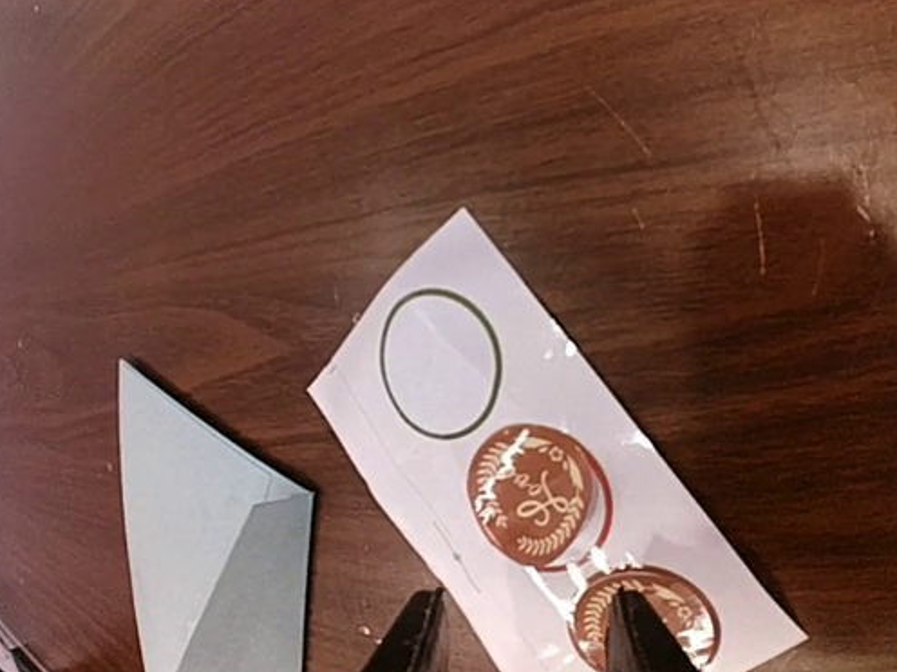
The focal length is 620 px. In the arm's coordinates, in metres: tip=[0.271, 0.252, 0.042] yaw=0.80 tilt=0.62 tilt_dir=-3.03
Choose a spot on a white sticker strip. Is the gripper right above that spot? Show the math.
White sticker strip: pixel (545, 461)
Going straight down, the gripper lands at: (597, 551)
Gap right in the picture ≈ -0.012 m
Gap up in the picture ≈ 0.019 m
Picture right, in the arm's axes = (cos(yaw), sin(yaw)) = (cos(0.80), sin(0.80)) = (0.697, 0.717)
Picture up, in the arm's axes = (-sin(yaw), cos(yaw)) = (-0.717, 0.697)
Move = gap right × picture right + gap up × picture up = -0.012 × (0.697, 0.717) + 0.019 × (-0.717, 0.697) = (-0.022, 0.005) m
Target = tip + move = (0.271, 0.252) + (-0.022, 0.005) = (0.249, 0.257) m
Length of the move = √((-0.022)² + 0.005²) = 0.023 m
Lined up (within 0.02 m)? 0.023 ≥ 0.02, so no
